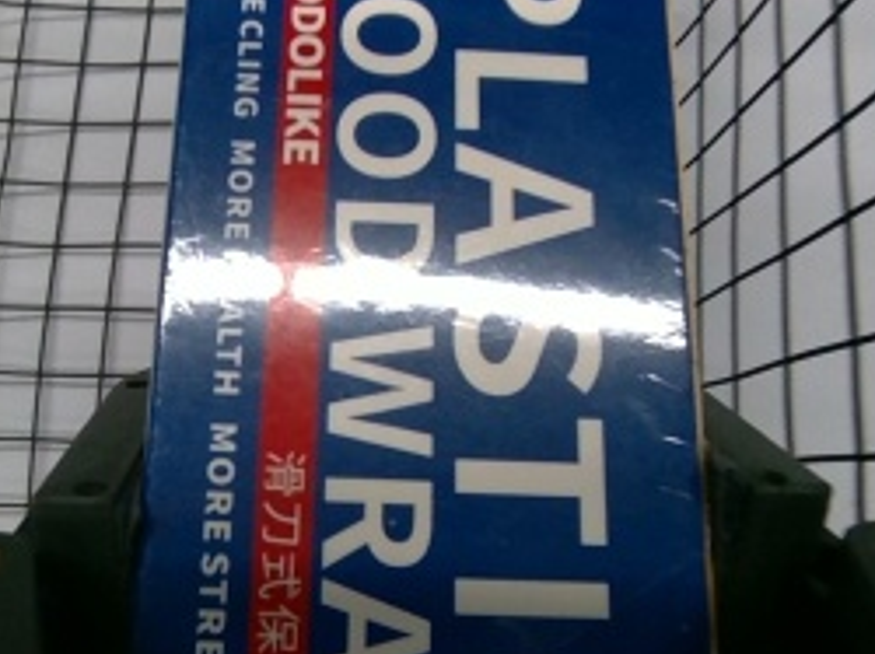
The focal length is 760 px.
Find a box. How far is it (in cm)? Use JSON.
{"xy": [421, 592], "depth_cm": 5.8}
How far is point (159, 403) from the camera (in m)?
0.061
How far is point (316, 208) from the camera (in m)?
0.064
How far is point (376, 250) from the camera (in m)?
0.064
